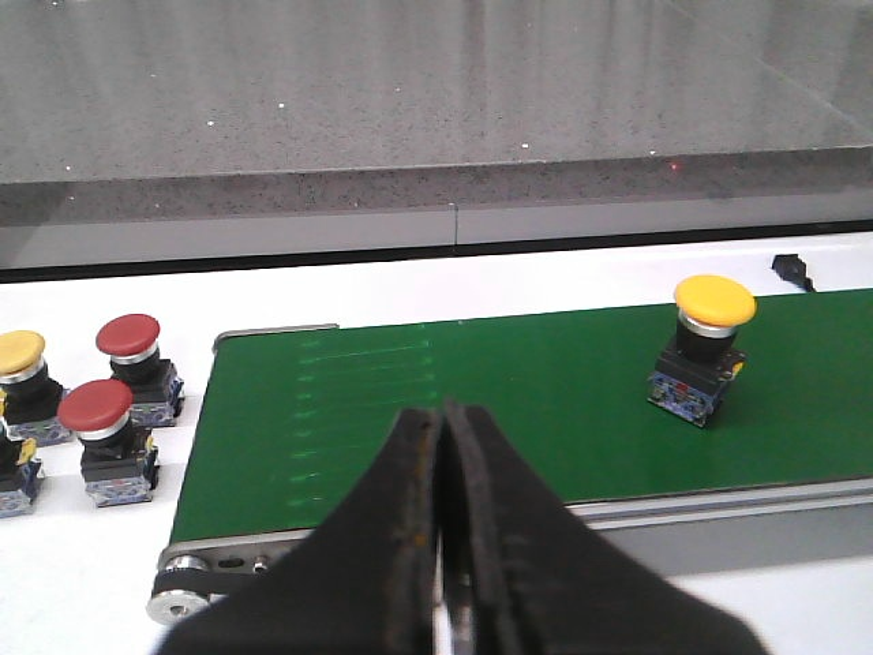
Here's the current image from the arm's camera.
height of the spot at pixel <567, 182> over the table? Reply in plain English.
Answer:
The spot at pixel <567, 182> is 7.2 cm above the table.
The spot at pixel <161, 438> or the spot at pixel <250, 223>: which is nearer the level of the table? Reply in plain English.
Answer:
Of the spot at pixel <161, 438> and the spot at pixel <250, 223>, the spot at pixel <161, 438> is lower.
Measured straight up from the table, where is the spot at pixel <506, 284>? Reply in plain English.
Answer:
The spot at pixel <506, 284> is 0.0 cm above the table.
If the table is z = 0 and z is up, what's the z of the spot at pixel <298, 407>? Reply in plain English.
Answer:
Relative to the table, the height of the spot at pixel <298, 407> is 6.8 cm.
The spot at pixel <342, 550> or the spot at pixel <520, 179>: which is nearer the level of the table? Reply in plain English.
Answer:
The one that's lower is the spot at pixel <520, 179>.
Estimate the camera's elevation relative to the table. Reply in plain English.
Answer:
The camera is 34.3 cm above the table.
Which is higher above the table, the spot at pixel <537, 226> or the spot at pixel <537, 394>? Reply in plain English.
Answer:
Of the spot at pixel <537, 226> and the spot at pixel <537, 394>, the spot at pixel <537, 394> is higher.
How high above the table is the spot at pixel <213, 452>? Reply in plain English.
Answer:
The spot at pixel <213, 452> is 6.8 cm above the table.
